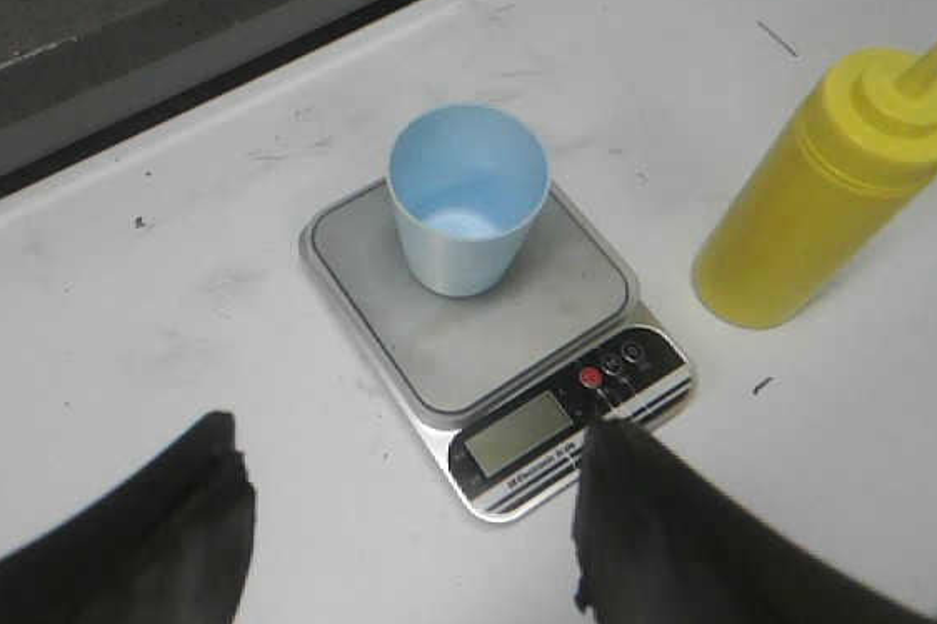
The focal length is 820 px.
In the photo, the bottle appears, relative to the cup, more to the right.
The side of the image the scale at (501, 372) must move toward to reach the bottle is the right.
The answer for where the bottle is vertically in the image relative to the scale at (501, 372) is up.
